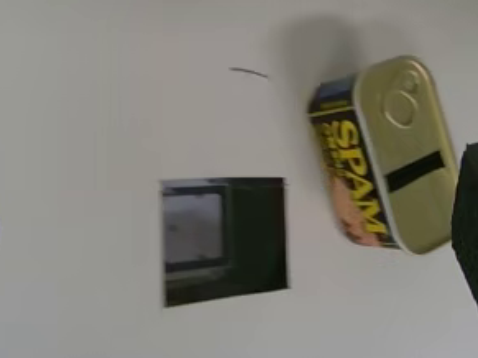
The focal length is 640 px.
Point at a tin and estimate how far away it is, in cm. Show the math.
Pixel: (386, 151)
Opposite edges: (362, 70), (413, 254)
Apparent span = sqrt((413 - 362)^2 + (254 - 70)^2) = 191 px
Real span ≈ 9.6 cm
Distance from the camera = focal length * real span / apparent span = 640 * 9.6 / 191 = 32.2 cm
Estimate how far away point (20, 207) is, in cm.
27.9
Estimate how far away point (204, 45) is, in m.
0.33
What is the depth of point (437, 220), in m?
0.33
